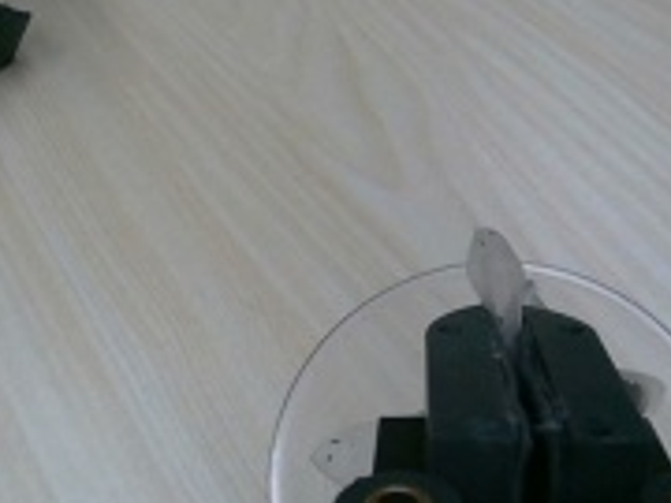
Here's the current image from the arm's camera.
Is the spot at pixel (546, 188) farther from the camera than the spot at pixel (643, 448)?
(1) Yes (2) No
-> (1)
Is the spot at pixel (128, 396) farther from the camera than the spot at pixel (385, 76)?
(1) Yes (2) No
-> (2)
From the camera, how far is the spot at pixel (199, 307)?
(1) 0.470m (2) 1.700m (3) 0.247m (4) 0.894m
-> (3)
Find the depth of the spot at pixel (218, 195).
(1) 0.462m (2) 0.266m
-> (2)
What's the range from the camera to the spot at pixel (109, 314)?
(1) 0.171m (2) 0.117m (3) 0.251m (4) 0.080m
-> (3)
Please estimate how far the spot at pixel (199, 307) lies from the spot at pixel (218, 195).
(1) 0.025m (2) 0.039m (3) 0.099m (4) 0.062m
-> (2)
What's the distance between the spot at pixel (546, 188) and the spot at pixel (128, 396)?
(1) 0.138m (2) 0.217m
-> (1)
